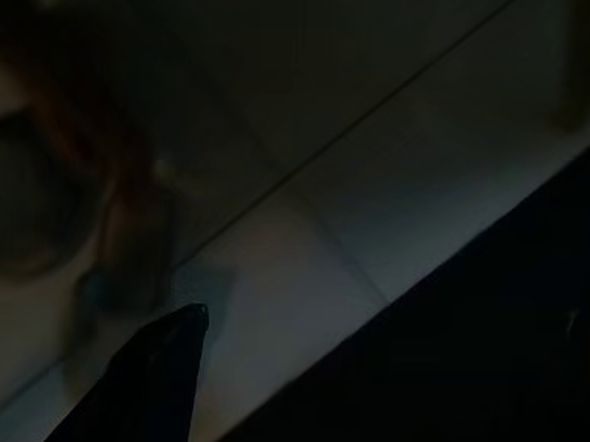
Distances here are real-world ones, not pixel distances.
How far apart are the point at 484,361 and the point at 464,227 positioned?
0.399ft

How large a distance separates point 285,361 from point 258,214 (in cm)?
13.9

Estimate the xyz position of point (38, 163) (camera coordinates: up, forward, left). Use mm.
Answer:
(50, 572, 226)

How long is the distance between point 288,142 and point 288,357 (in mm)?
202

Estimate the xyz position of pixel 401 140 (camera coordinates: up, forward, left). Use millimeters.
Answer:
(76, 586, -102)

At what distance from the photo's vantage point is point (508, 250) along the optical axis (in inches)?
21.65

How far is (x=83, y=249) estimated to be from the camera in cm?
60.3

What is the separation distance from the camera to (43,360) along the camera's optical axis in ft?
1.947

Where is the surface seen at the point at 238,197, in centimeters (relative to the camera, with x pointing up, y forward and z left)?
(2.2, 59.8, 5.2)

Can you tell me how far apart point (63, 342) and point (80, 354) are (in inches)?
0.81

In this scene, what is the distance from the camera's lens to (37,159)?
1.874 feet

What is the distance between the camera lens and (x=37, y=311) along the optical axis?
1.968 ft

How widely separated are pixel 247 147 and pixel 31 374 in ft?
0.954

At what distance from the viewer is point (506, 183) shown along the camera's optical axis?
1.839 ft

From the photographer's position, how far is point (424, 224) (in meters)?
0.569

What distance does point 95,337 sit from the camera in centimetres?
58.4

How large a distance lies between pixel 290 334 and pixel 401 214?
0.151 m

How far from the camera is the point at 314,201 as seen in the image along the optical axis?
0.589 metres
